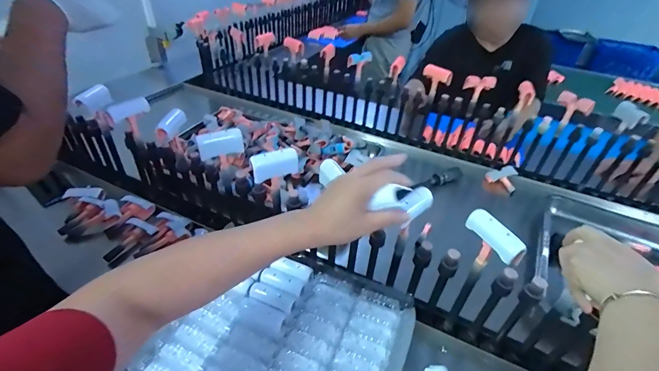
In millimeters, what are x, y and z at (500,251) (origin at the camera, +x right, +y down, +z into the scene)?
(213, 82, 410)

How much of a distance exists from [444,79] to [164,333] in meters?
0.855

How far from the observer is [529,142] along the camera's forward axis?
90.0 centimetres

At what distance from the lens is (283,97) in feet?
3.980

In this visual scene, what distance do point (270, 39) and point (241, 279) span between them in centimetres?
93.5

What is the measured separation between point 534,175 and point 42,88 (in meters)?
1.183

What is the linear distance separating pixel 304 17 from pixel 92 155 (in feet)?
4.814

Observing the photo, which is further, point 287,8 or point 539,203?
point 287,8

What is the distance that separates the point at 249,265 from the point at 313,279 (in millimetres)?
231

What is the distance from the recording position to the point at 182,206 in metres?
0.740

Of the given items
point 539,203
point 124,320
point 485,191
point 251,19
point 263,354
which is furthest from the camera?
point 251,19

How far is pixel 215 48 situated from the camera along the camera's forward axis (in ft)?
4.127

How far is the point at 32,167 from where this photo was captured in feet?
1.324

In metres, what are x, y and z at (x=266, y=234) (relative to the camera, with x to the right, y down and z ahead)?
(-0.069, 0.053, 0.357)

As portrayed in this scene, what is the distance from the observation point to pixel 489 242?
1.377ft

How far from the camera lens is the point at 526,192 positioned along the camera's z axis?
34.95 inches

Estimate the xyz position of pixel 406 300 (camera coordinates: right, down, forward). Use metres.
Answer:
(0.129, 0.192, 0.549)

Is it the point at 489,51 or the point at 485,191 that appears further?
the point at 489,51

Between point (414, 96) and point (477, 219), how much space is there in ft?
2.062

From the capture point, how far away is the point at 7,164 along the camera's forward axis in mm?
378

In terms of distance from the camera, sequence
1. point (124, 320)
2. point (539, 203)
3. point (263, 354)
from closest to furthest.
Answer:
point (124, 320) → point (263, 354) → point (539, 203)

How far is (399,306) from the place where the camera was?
545mm

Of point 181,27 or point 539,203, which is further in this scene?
point 181,27
